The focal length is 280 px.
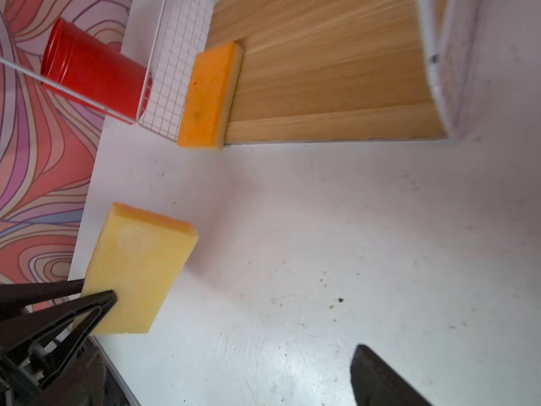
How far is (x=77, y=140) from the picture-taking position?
60.1cm

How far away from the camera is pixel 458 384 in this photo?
0.186 meters

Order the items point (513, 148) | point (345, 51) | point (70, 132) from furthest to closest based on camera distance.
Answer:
point (70, 132) → point (345, 51) → point (513, 148)

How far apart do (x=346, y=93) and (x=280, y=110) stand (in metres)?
0.065

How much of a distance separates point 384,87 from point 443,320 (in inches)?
6.15

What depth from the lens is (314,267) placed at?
24.7cm

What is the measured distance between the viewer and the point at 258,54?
313 millimetres

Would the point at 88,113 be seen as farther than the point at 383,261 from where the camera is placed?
Yes

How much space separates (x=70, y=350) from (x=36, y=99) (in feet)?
1.945

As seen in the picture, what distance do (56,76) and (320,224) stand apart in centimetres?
43.1

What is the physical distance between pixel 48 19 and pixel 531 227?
81.0cm

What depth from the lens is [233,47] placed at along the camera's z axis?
31.4cm

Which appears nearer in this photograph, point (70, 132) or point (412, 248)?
point (412, 248)

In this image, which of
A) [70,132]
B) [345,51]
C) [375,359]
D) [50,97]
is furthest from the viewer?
[70,132]

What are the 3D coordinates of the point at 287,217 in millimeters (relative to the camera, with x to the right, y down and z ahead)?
(13, 13, 271)

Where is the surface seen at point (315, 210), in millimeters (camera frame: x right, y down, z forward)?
(37, 6, 255)

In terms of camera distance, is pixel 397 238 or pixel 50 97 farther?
pixel 50 97

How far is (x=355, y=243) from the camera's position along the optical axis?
0.232 metres

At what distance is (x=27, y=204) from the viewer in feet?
1.767

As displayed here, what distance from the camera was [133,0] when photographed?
23.58 inches

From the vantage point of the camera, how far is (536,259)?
179mm

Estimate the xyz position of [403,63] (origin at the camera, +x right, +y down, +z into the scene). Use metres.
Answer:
(0.095, -0.096, 0.223)

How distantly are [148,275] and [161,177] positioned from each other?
22.3cm
